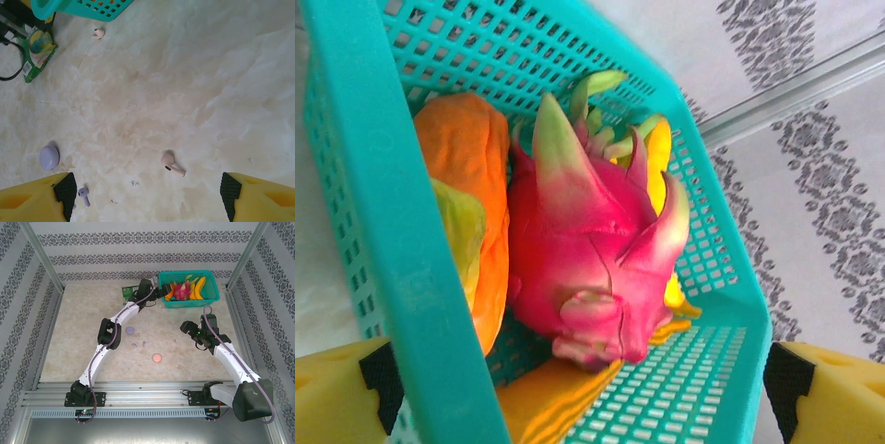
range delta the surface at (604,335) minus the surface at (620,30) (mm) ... -82
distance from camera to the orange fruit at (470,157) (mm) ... 169
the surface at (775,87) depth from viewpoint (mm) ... 470
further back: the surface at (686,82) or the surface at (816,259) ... surface at (816,259)
